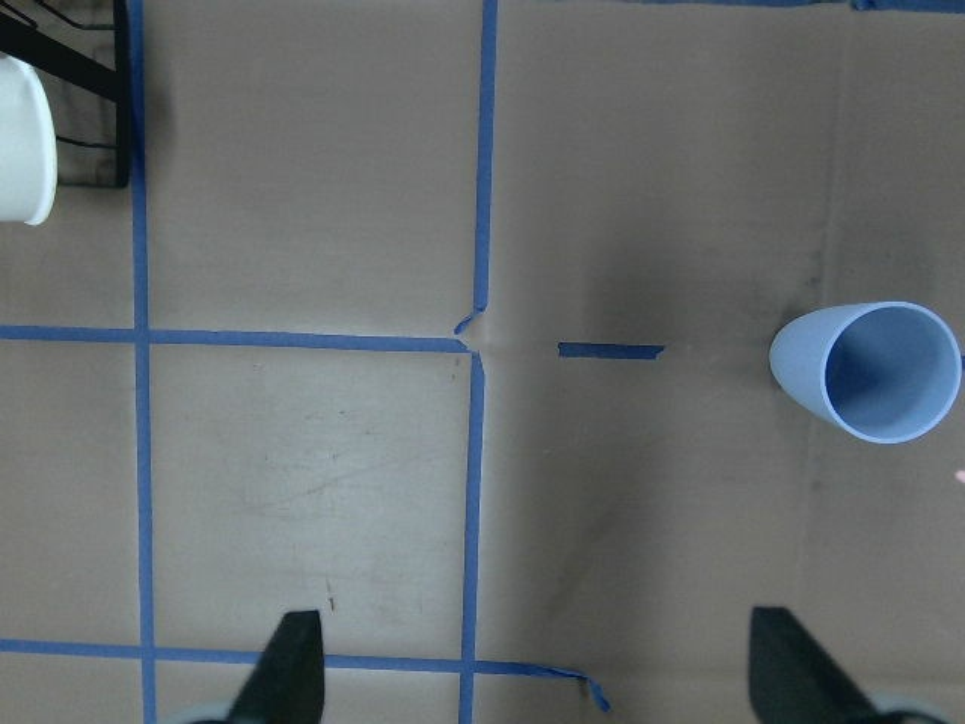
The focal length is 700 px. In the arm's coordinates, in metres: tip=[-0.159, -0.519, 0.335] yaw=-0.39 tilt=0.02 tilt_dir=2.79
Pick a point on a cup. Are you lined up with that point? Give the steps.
Cup: pixel (876, 368)
Where the gripper would land: (514, 394)
Offset right in the image: about 0.236 m
Offset up in the image: about 0.021 m
Image right, in the arm's axes = (cos(yaw), sin(yaw)) = (cos(-0.39), sin(-0.39)) = (0.925, -0.380)
Image up, in the arm's axes = (-sin(yaw), cos(yaw)) = (0.380, 0.925)
Move = offset right * image right + offset up * image up = 0.236 * (0.925, -0.380) + 0.021 * (0.380, 0.925) = (0.226, -0.070) m
Target = tip + move = (-0.159, -0.519) + (0.226, -0.070) = (0.067, -0.589) m
Length of the move = sqrt(0.226^2 + (-0.070)^2) = 0.237 m
Lined up (within 0.02 m)? 0.237 >= 0.02, so no
